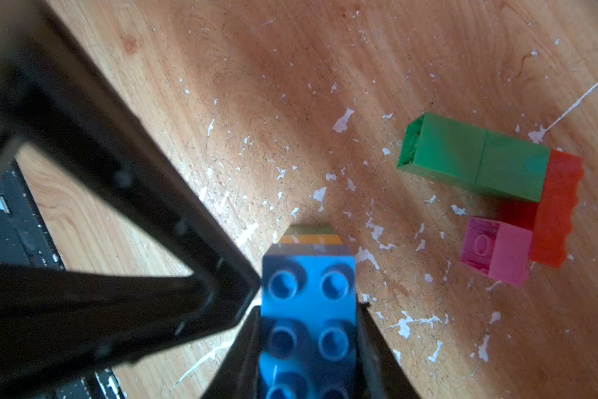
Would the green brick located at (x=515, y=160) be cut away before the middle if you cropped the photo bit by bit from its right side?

yes

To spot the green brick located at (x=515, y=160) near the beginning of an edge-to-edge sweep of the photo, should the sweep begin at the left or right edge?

right

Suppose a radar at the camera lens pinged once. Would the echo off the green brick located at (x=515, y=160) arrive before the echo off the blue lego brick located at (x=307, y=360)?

no

